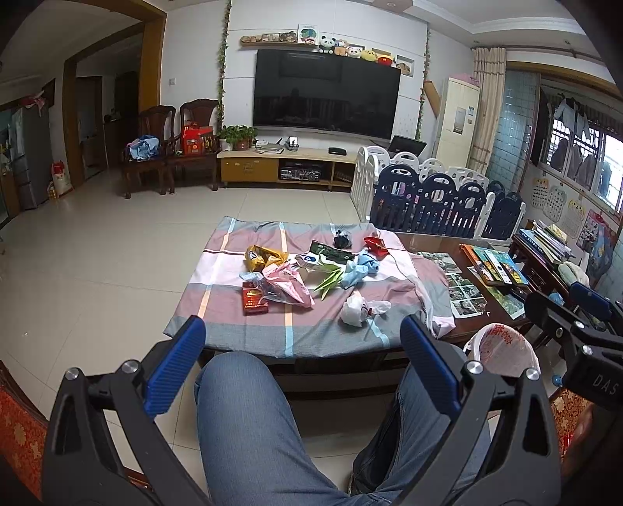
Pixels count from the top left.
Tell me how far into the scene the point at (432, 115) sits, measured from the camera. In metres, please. Estimated at 2.45m.
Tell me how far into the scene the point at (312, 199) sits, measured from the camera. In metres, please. Estimated at 2.40m.
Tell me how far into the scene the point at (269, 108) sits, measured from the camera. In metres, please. Estimated at 2.39m.
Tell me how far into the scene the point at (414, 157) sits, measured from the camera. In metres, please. Estimated at 2.29m.
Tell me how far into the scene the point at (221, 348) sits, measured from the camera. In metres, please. Estimated at 0.46m.
